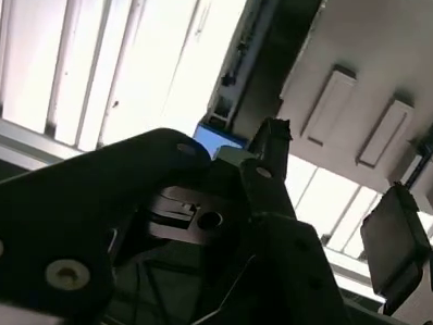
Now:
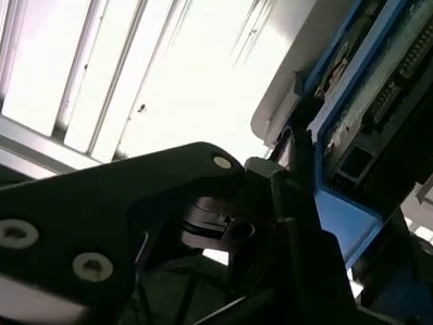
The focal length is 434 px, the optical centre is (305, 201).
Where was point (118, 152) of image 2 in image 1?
[99, 143]
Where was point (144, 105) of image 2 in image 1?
[117, 102]
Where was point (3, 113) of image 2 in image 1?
[3, 117]
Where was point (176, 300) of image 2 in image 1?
[190, 299]
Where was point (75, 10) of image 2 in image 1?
[52, 27]
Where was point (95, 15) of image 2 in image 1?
[69, 30]
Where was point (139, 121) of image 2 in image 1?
[115, 115]
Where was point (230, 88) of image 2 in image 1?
[185, 80]
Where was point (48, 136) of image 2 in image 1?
[41, 133]
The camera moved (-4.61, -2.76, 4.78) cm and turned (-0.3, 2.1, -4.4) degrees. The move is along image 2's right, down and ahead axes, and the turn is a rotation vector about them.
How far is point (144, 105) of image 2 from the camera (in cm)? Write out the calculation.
Match in image 1: (117, 102)
Lens distortion: small
Corrected for the turn = (117, 102) rotated by (0.3, -2.1, 4.4) degrees = (106, 83)
Disparity in x = 106 − 144 = -38 px
Pixels from centre = 106 − 305 = -199 px
Depth = (focal length × move right − pixels from centre × move ahead) ÷ disparity = (434 × (-4.61) − (-199) × 4.78) ÷ (-38) = (-2000.74 − (-951.22)) ÷ (-38) = -1049.52 ÷ (-38) = 27.6 cm
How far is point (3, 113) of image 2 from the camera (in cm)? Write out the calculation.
Match in image 1: (3, 117)
Lens distortion: too large to triangulate
Depth ≈ 26.9 cm
